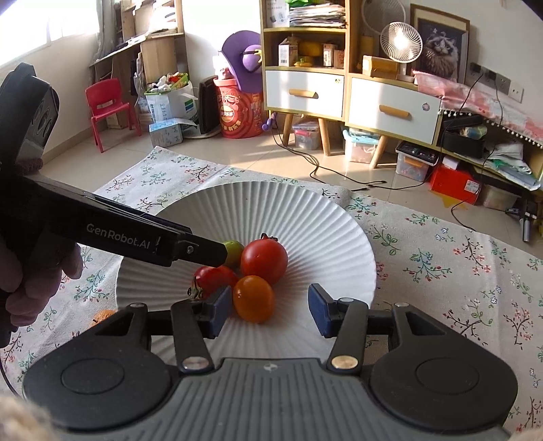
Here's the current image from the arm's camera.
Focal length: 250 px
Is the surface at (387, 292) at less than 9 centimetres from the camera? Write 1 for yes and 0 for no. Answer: 0
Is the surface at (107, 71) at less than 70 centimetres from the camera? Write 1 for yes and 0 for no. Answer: 0
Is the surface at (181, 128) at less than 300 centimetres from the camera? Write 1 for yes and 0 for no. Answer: 1
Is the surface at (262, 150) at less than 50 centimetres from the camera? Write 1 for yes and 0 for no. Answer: 0
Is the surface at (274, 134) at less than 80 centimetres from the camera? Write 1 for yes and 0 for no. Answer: 0
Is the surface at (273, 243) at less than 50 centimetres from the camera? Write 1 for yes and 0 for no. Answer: 1
